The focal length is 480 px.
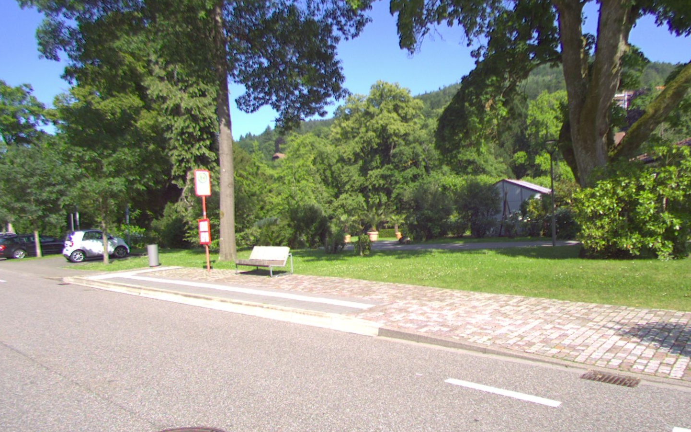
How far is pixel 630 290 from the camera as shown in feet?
26.1

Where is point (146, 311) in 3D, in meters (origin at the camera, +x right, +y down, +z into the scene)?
(-4.05, 1.89, 10.09)

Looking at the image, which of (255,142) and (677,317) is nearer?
(677,317)

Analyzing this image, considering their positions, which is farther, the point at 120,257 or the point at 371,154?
the point at 371,154

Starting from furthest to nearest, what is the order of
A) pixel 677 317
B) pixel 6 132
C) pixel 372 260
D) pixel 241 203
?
1. pixel 6 132
2. pixel 241 203
3. pixel 372 260
4. pixel 677 317

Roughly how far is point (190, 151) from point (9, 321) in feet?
113

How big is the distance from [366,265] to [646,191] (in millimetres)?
7531

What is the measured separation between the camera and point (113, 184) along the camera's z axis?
21.1 m

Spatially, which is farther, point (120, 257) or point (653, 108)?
point (120, 257)

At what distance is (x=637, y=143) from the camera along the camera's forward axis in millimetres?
12172

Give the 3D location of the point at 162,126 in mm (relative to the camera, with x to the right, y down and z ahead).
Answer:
(-15768, -7547, 43145)

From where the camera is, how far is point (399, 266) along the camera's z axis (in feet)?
43.5

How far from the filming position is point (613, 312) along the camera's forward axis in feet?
22.8

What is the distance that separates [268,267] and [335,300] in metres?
4.01

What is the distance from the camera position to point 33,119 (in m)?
52.0

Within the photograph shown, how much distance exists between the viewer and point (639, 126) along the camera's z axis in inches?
473

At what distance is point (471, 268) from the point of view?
11.3 m

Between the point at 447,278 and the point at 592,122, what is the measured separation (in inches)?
224

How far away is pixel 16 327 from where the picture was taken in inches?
336

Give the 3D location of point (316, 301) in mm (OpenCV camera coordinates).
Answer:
(-540, 1562, 9030)

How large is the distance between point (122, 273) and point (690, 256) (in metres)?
16.8

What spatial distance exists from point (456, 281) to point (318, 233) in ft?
43.6

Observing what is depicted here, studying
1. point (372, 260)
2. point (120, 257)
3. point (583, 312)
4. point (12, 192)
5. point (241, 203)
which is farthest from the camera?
point (12, 192)
